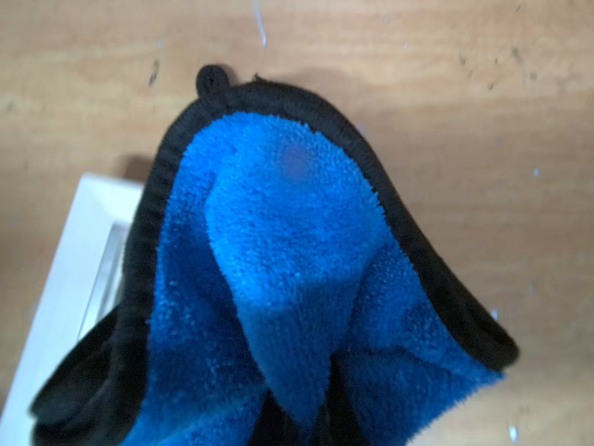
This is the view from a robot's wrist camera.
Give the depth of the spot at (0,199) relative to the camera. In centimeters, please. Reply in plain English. Relative to the camera, the spot at (0,199) sits at a depth of 12.6 centimeters.
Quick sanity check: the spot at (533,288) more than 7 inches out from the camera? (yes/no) no
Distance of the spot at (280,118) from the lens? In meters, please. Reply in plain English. The estimated depth of the spot at (280,118) from the camera is 0.087 meters.
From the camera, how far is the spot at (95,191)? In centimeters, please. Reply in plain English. The distance between the lens and the spot at (95,191) is 12.6 centimeters.
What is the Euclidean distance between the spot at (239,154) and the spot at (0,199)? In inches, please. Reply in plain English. The spot at (239,154) and the spot at (0,199) are 5.6 inches apart.
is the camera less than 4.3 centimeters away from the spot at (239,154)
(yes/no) no
